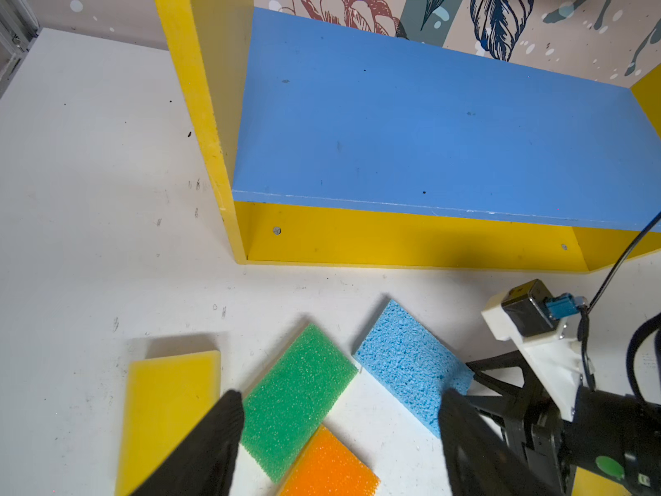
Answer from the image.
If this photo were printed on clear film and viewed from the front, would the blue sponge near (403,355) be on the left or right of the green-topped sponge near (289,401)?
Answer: right
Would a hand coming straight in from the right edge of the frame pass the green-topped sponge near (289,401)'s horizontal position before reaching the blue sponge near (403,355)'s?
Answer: no
